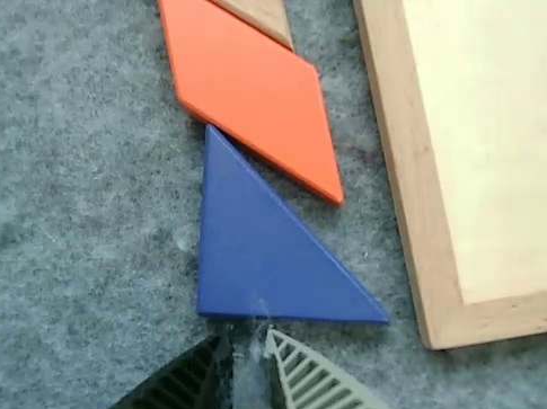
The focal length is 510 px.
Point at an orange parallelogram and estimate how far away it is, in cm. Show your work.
Position in the image: (245, 85)
Endpoints: (229, 135), (285, 47)
Size in pixels = sqrt((285 - 229)^2 + (135 - 47)^2) = 104 px
Real size ≈ 2.5 cm
Distance = focal length * real size / size in pixels = 510 * 2.5 / 104 = 12.3 cm
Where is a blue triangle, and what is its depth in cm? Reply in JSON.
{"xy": [265, 267], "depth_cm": 12.3}
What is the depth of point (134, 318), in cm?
13.3
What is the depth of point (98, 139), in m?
0.136
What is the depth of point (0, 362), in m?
0.135
